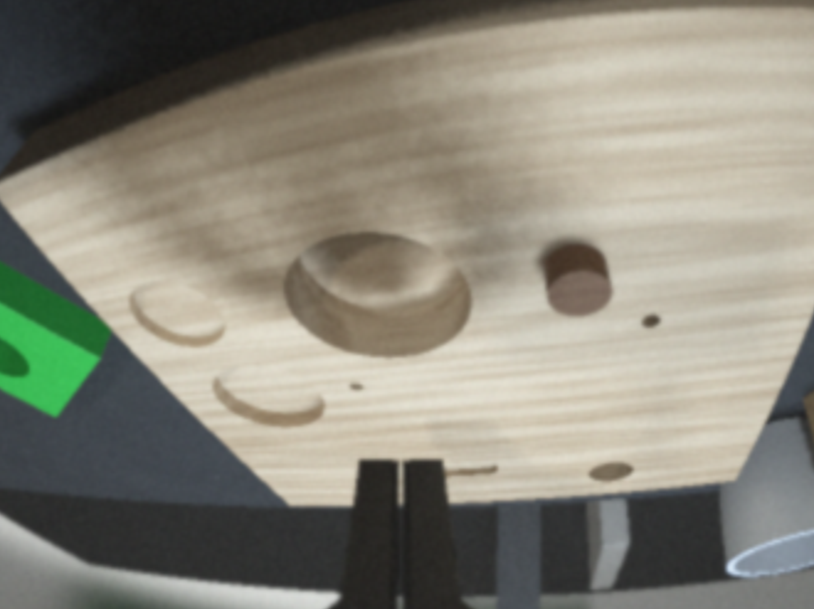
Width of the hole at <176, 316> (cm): 2.9cm
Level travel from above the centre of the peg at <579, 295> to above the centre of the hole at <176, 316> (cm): 10.6cm
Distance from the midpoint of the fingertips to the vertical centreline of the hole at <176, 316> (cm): 6.7cm
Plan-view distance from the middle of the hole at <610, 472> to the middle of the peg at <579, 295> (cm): 11.4cm
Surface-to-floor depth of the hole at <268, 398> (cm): 0.6cm
